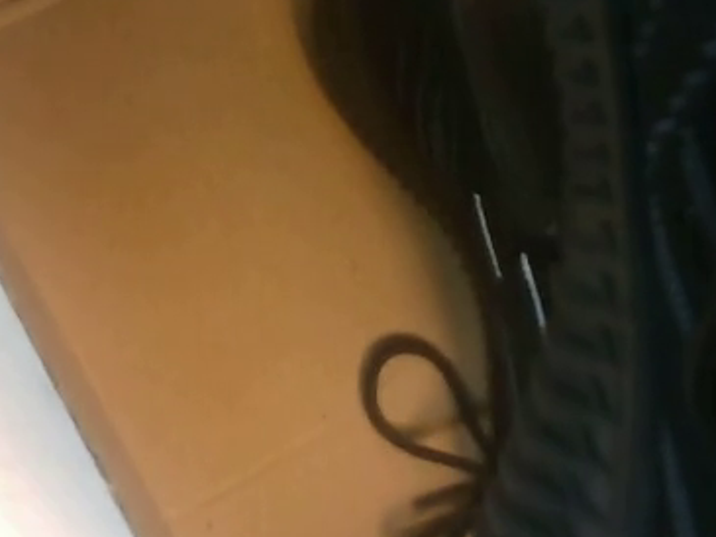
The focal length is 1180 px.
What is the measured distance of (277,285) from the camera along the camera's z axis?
380 millimetres

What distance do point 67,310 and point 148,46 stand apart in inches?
3.42

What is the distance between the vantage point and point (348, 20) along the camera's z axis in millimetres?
368

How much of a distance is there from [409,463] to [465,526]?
0.03 metres

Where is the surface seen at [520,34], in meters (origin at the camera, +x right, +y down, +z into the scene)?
(0.045, -0.066, 0.325)

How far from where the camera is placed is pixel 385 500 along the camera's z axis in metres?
0.38

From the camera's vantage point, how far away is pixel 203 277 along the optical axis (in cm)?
37.5

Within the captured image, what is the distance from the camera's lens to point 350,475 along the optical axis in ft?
1.25

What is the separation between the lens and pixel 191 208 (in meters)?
0.38

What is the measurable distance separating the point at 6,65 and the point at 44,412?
10.6 centimetres

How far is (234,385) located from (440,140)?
10.5 centimetres

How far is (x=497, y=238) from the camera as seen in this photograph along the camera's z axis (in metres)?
0.33

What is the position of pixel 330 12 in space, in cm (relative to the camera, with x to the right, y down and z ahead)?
(-0.9, -8.2, 37.7)

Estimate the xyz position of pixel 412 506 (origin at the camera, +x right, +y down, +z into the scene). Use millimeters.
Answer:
(18, 77, 385)

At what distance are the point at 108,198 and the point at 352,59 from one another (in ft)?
0.28

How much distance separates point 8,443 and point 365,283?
119 millimetres

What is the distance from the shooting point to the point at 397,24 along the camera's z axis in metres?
0.34

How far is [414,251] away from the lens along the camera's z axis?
39.2 centimetres
